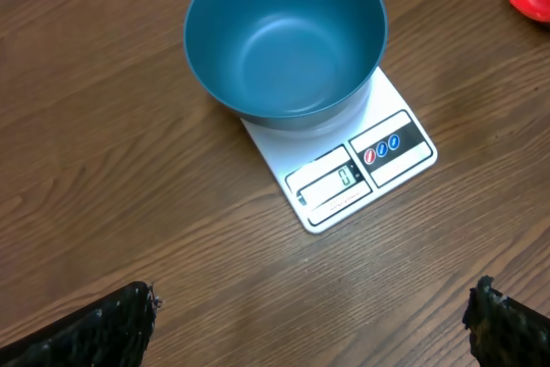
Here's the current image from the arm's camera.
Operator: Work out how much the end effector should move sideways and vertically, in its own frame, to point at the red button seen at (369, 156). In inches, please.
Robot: 2.1 in to the right and 1.8 in down
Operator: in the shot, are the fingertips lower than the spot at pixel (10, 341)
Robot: no
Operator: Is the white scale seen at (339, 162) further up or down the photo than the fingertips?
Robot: up
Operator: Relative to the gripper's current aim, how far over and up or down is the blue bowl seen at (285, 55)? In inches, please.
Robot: 1.1 in to the left and 1.7 in up
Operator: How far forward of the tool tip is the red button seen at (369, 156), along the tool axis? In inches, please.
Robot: 9.2 in
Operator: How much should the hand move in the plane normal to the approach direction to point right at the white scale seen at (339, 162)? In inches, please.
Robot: 1.0 in to the right and 2.0 in down
